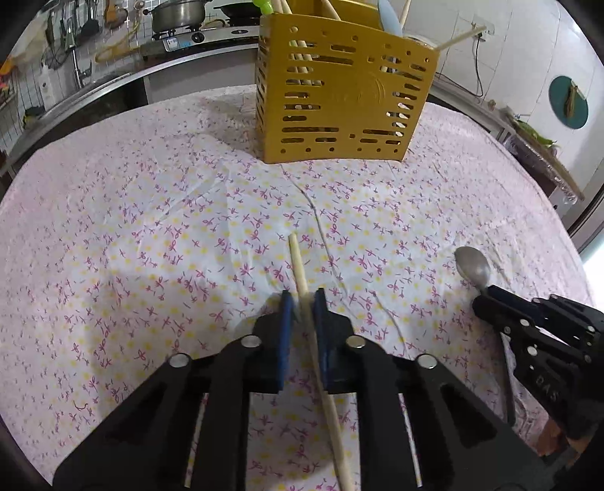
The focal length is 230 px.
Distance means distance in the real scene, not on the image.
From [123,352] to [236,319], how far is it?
0.237 feet

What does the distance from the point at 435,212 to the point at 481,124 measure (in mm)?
942

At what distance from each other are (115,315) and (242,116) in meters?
0.24

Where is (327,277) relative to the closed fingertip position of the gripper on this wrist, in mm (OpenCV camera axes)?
(15, -13, 4)

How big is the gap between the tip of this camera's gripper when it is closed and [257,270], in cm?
3.1

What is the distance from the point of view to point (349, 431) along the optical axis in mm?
85

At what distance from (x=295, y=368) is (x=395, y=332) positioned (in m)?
0.06

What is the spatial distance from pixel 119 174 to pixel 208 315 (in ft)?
0.55

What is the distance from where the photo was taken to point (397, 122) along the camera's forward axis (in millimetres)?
189

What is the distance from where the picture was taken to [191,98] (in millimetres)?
271

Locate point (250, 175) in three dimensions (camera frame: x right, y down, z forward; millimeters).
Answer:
(-41, -53, 180)

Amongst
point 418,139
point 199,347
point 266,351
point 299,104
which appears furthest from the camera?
point 418,139

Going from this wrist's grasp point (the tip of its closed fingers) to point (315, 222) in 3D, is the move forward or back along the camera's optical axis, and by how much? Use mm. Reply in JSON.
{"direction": "forward", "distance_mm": 28}

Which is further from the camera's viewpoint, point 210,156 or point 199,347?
point 210,156

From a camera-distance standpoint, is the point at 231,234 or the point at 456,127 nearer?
the point at 231,234

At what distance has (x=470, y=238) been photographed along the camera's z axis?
0.568 feet

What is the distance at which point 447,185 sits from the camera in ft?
0.70

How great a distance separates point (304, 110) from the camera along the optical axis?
0.531ft

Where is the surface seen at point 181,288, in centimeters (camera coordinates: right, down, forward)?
(-6.9, 2.7, 11.9)

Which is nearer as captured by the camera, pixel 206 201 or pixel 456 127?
pixel 206 201

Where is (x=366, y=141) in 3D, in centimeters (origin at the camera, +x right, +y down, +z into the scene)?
(6.2, -9.4, 20.2)

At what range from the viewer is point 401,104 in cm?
17.4

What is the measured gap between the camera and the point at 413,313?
0.417 ft

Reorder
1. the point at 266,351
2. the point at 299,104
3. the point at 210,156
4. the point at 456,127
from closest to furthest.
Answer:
the point at 266,351, the point at 299,104, the point at 210,156, the point at 456,127

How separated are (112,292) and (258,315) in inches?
3.77

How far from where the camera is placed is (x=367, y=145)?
0.672 ft

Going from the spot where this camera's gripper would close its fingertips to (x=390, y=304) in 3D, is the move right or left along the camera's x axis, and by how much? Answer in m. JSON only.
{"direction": "right", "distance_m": 0.054}
